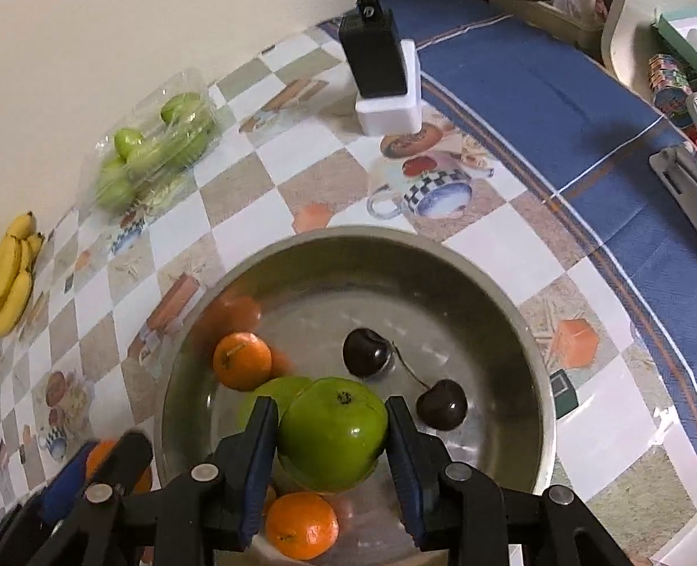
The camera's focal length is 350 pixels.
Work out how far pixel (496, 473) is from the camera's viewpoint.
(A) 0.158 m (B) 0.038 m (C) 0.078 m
(A)
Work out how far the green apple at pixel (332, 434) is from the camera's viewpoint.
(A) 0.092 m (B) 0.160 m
(A)
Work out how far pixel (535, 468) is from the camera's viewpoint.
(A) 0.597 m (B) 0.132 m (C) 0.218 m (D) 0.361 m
(B)
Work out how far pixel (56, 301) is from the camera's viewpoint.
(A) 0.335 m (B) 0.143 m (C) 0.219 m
(A)
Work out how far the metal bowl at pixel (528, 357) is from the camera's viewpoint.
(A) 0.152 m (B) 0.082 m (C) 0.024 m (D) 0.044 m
(A)
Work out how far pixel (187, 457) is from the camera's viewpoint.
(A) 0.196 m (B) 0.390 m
(A)
